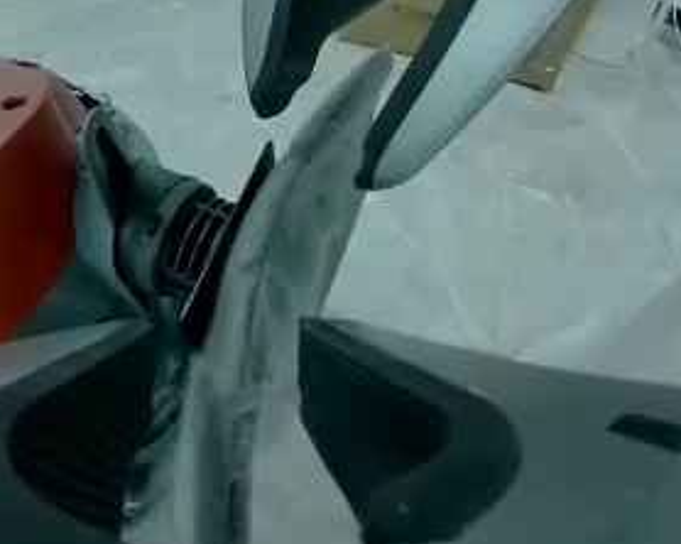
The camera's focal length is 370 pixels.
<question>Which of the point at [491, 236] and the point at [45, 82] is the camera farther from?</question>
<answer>the point at [491, 236]</answer>
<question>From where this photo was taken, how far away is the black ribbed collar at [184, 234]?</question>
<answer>14.3cm</answer>
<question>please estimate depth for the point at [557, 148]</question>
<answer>77.7cm</answer>
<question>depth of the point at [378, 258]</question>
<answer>61.8cm</answer>
